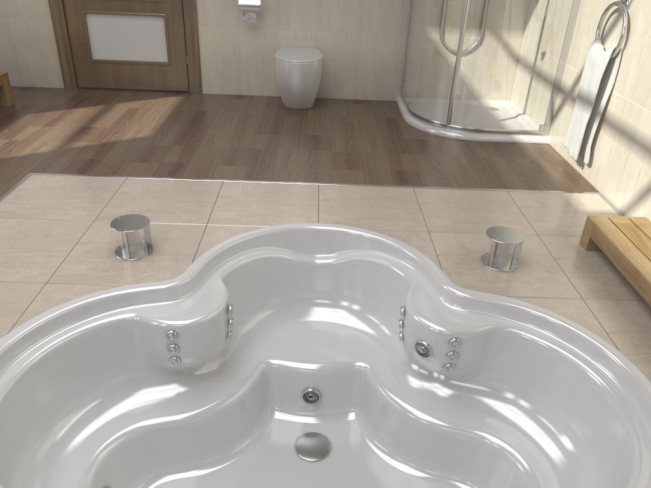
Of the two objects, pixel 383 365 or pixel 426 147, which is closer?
pixel 383 365

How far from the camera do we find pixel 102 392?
206 cm

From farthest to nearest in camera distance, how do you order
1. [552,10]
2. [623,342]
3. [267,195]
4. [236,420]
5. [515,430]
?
[552,10], [267,195], [236,420], [515,430], [623,342]

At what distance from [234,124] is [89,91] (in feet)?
4.58

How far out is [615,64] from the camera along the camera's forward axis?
288 cm

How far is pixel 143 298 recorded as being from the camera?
2.05m

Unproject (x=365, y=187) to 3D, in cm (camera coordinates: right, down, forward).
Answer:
(21, -30, 296)

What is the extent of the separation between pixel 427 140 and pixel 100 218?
2.10 m

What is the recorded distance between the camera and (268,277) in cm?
250

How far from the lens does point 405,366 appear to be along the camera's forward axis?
2.30 meters

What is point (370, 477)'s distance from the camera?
2.15 metres

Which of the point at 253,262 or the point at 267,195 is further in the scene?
the point at 267,195

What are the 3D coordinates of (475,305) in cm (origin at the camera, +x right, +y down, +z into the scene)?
(56, 23, 209)

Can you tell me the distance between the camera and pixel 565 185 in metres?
3.09

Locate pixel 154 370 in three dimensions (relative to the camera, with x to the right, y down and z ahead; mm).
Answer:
(-648, 482, 2142)

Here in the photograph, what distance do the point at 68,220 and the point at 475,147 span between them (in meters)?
2.40

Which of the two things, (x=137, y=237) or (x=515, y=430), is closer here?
(x=515, y=430)

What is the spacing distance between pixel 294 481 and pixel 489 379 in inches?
32.9

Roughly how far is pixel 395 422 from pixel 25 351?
1337 millimetres

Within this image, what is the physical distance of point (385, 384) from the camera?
7.37 ft

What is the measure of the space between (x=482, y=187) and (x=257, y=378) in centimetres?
158

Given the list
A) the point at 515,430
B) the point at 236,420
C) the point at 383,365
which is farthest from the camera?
the point at 383,365

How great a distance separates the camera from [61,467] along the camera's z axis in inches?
72.4
